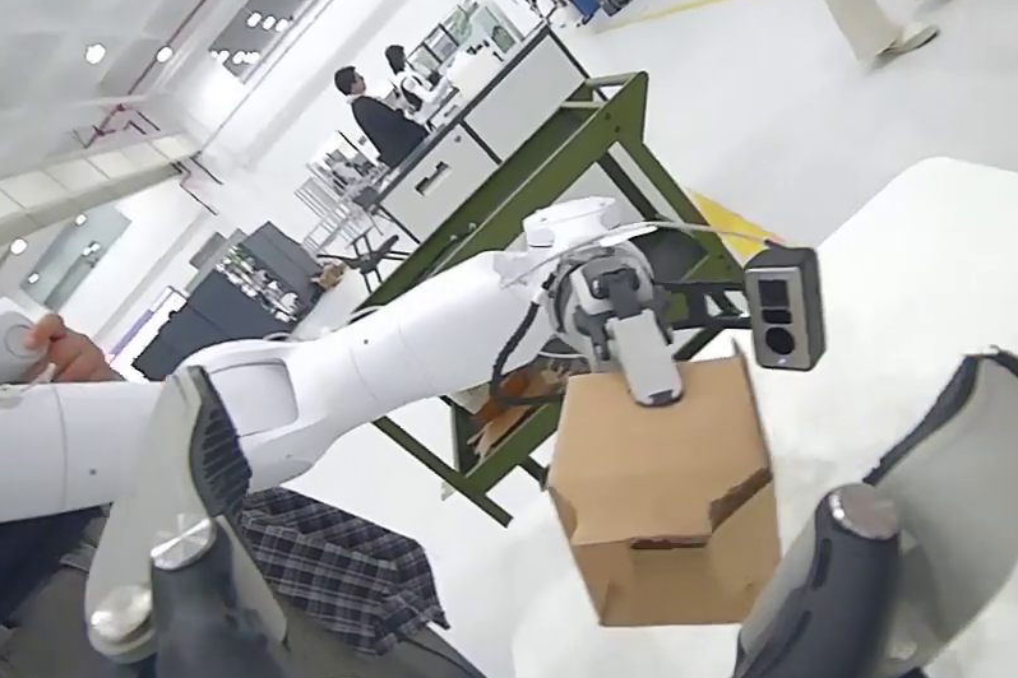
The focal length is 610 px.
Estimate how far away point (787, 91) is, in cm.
225.3
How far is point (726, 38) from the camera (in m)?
3.097
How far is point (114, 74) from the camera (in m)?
5.352
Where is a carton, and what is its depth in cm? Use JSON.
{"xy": [672, 486], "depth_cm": 22.3}
